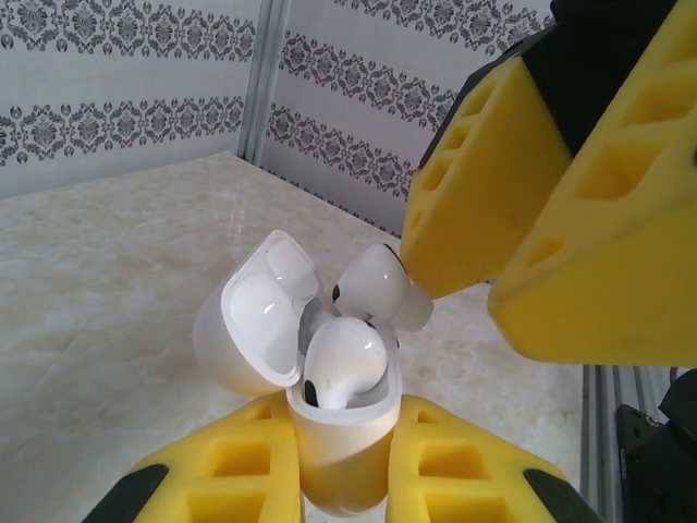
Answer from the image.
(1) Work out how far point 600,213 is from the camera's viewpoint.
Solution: 6 centimeters
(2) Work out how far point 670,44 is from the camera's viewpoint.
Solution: 7 centimeters
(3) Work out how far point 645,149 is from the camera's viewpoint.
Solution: 6 centimeters
